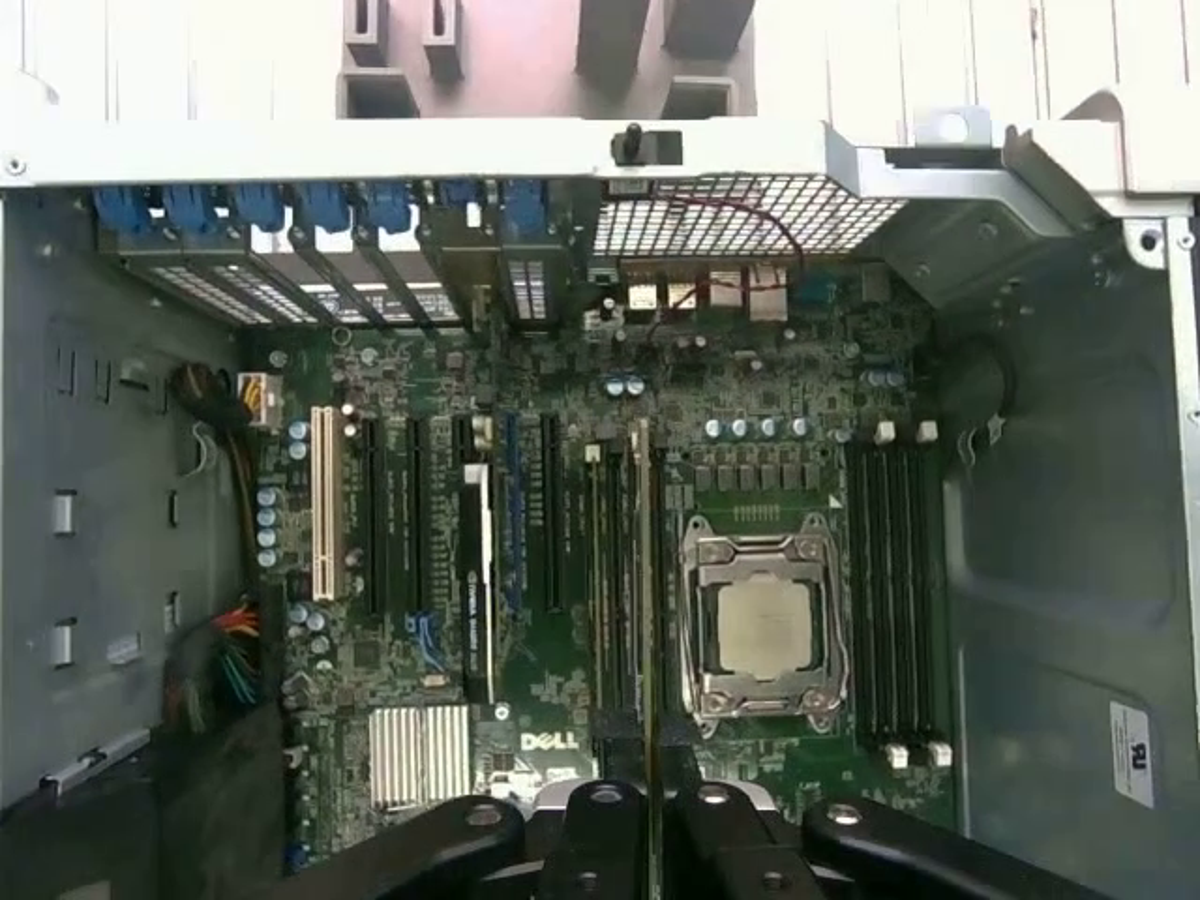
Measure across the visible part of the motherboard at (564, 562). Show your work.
Real size ≈ 31.4 cm
Edge pixels: (262, 579), (938, 543)
Size in the image = √((938 - 262)² + (579 - 543)²) = 677 px
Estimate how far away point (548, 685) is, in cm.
34.1
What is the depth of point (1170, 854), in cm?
22.2
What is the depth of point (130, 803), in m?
0.214
